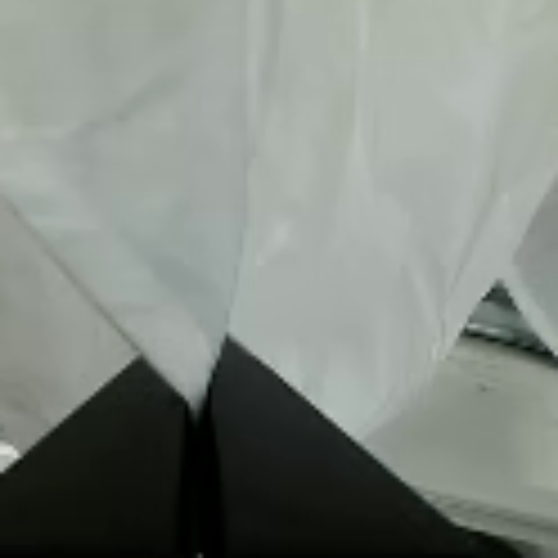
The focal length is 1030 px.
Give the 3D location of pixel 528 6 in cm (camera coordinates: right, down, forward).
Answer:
(8.9, -9.8, 37.6)

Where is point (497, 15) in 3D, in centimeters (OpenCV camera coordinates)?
(7.8, -9.4, 37.4)

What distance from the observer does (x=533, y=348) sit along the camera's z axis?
0.483m

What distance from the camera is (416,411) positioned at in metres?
0.490

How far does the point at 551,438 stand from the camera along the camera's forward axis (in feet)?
1.633

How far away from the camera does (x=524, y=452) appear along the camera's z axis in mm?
499

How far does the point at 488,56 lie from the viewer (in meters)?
0.378

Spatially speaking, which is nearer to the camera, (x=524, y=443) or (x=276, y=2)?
(x=276, y=2)

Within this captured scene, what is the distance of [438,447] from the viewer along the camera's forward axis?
19.50 inches

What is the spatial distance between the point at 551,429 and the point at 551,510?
0.140 feet

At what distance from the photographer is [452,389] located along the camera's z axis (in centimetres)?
48.7

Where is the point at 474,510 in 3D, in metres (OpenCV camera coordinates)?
(0.093, 0.111, 0.507)

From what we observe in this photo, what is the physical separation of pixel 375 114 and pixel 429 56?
0.093 feet

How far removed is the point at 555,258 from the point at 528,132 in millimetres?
91

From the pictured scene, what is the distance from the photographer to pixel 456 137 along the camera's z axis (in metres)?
0.384

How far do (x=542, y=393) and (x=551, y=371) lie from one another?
0.012 meters

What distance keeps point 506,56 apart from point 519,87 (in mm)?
14

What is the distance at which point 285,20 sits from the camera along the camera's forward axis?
355 millimetres

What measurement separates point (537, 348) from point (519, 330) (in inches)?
0.50
